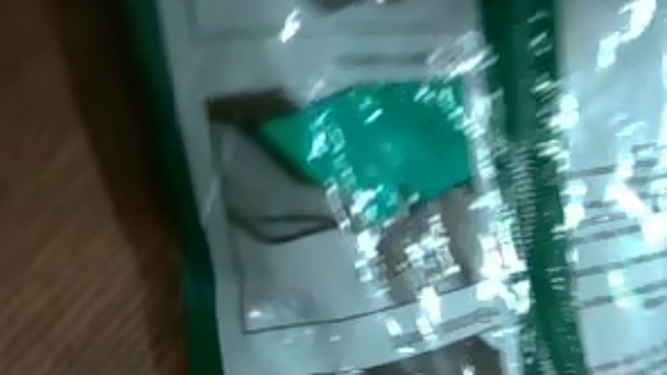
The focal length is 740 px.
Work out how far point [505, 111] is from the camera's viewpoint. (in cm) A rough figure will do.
approximately 14 cm
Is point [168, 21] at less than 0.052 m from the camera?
no
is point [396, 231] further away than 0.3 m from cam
no
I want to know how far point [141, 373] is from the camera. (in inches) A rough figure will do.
approximately 5 in
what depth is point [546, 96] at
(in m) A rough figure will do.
approximately 0.15 m
